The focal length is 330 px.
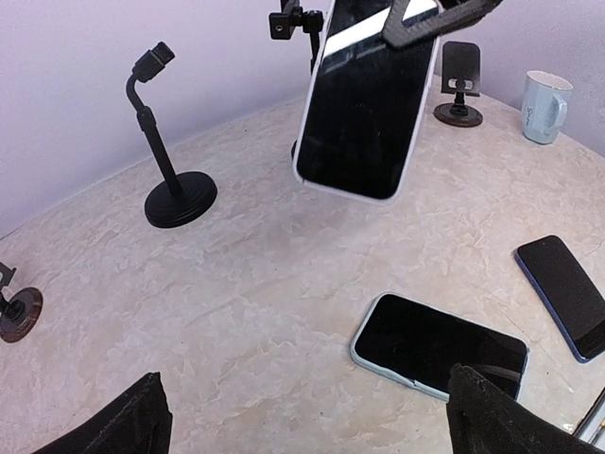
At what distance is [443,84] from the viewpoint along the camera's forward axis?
50.4cm

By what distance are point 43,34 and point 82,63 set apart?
3.90 inches

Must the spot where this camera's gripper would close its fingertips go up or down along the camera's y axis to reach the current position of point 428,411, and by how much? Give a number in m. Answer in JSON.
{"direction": "down", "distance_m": 0.094}

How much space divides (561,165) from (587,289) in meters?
0.256

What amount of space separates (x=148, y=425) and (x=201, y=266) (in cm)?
29.9

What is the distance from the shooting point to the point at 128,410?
7.0 centimetres

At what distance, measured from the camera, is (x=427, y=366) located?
24.4 cm

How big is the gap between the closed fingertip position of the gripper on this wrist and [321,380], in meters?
0.181

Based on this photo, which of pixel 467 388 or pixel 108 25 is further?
pixel 108 25

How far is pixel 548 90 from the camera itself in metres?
0.384

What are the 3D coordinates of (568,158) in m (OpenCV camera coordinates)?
(0.442, -0.115, 0.427)

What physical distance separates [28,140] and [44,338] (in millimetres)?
388

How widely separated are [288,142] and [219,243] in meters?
0.235

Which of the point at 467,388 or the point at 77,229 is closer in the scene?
the point at 467,388

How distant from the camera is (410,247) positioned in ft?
1.142

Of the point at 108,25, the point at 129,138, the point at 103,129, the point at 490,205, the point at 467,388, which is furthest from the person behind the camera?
the point at 129,138

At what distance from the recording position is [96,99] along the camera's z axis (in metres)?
0.502

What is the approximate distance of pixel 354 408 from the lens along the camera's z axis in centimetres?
23.7

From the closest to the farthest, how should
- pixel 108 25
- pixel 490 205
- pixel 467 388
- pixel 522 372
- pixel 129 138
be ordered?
pixel 467 388, pixel 522 372, pixel 490 205, pixel 108 25, pixel 129 138

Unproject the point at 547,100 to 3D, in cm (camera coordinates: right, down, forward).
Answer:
(37.8, -19.6, 39.5)

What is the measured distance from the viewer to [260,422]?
23.7 cm

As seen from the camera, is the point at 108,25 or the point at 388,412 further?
the point at 108,25

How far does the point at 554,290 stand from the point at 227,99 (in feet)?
2.097

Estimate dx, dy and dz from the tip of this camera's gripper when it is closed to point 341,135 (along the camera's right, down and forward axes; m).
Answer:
(0.023, -0.109, 0.112)

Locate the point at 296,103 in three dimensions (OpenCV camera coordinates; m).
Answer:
(-0.015, -0.258, 0.664)

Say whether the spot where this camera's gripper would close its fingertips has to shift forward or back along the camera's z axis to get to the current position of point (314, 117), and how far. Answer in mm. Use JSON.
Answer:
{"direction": "forward", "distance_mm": 112}

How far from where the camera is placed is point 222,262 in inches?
14.62
